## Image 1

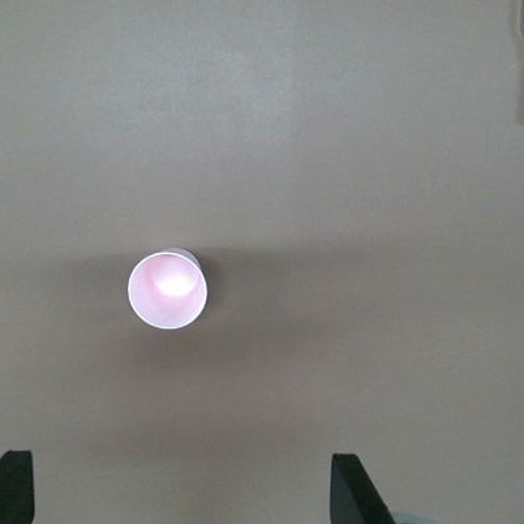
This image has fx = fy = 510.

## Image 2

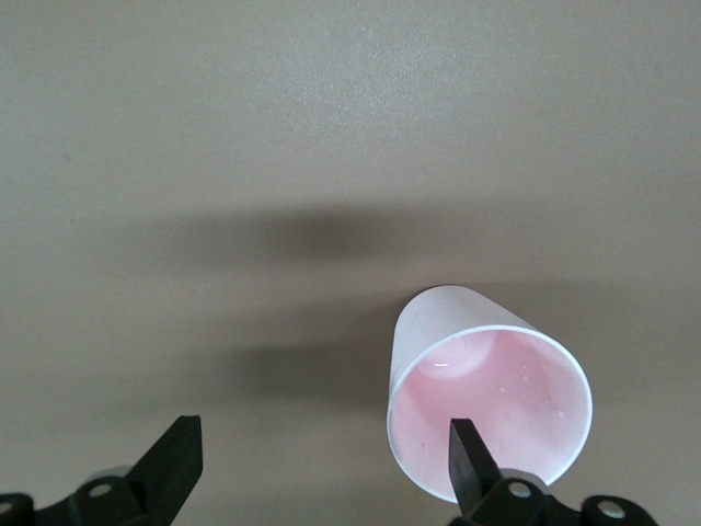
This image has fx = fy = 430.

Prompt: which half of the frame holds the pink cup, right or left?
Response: Right.

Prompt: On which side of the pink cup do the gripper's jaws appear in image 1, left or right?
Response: Right.

